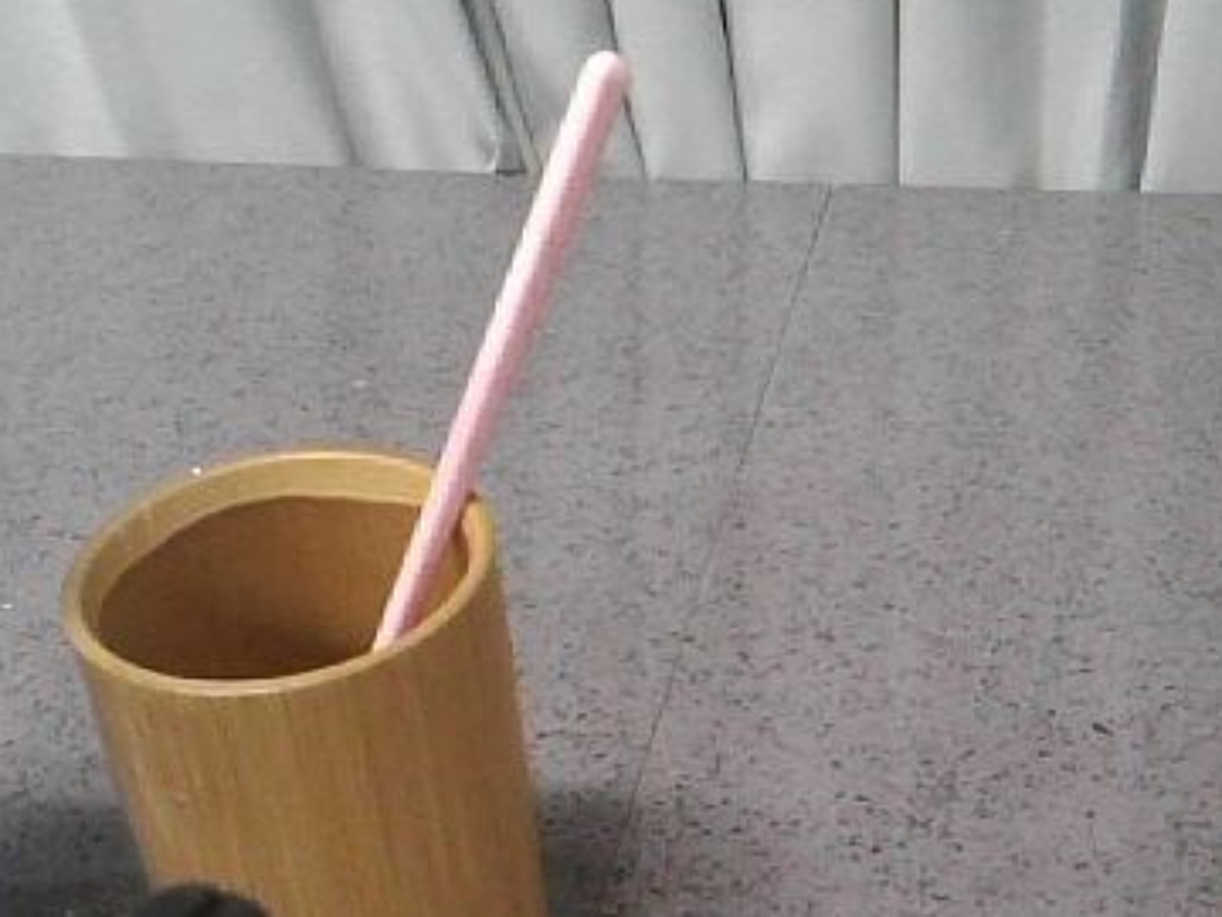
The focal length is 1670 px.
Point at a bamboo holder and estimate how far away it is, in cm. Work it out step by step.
Position in the image: (330, 779)
Opposite edges: (137, 829), (527, 770)
Size in the image = √((527 - 137)² + (829 - 770)²) = 394 px
Physical size ≈ 7.6 cm
Depth = focal length × physical size / size in the image = 1670 × 7.6 / 394 = 32.2 cm
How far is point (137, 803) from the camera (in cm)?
32.0
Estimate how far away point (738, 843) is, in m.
0.435
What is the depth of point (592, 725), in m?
0.474
